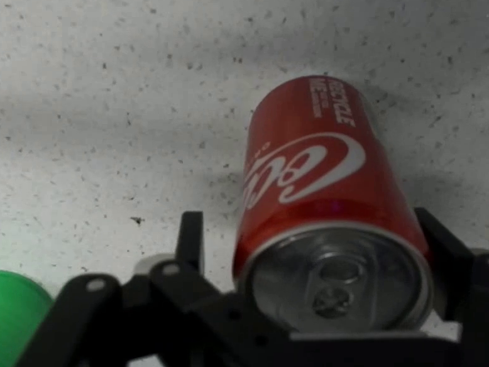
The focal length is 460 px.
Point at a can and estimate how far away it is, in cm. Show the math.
Pixel: (331, 272)
Edge pixels: (243, 205), (406, 203)
Size in the image = √((406 - 243)² + (205 - 203)²) = 163 px
True size ≈ 4.7 cm
Distance from the camera = focal length · true size / size in the image = 460 · 4.7 / 163 = 13.3 cm
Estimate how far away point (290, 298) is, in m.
0.13
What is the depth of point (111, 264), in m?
0.28
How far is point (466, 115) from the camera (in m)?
0.20
